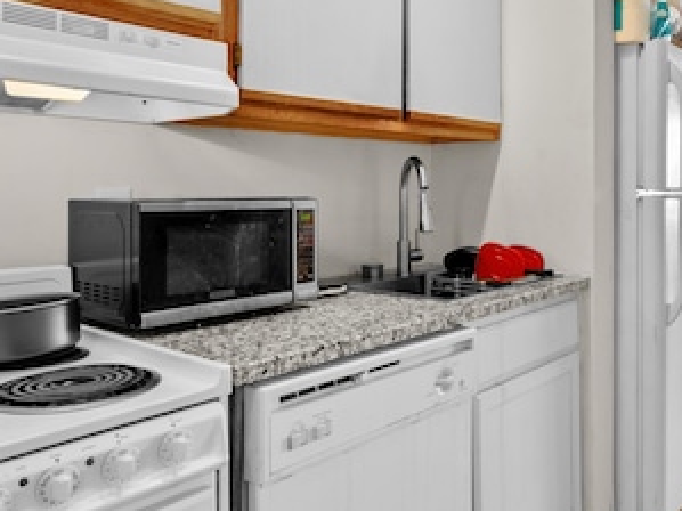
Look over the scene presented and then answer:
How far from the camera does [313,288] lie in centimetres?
191

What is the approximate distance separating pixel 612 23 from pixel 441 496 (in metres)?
1.64

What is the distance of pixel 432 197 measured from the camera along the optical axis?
2.69 metres

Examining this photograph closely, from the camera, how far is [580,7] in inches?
86.6

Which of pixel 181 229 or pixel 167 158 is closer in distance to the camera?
pixel 181 229

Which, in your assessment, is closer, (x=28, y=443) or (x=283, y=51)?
(x=28, y=443)

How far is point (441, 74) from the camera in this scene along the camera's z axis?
2200 millimetres

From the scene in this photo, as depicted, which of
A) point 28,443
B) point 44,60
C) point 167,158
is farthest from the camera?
point 167,158

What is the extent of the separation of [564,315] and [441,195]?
0.72 meters

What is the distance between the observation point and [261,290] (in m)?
1.80

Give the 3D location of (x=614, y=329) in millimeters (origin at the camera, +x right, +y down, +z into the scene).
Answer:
(972, 263, 2403)

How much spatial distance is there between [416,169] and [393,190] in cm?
15

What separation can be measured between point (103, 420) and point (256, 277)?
69 centimetres

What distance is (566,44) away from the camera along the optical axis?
2.25 m

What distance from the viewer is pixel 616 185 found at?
235cm

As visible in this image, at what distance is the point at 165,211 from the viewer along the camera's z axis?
1.60 meters

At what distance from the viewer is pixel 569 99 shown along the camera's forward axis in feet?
7.40

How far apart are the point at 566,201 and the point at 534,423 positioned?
730 mm

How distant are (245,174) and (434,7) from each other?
0.79 m

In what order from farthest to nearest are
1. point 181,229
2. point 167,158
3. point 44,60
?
1. point 167,158
2. point 181,229
3. point 44,60

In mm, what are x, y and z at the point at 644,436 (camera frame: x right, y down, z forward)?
(1071, 638, 2406)

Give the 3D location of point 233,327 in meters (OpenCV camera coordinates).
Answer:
(-0.23, 0.16, 1.69)

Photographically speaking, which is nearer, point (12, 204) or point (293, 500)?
point (293, 500)
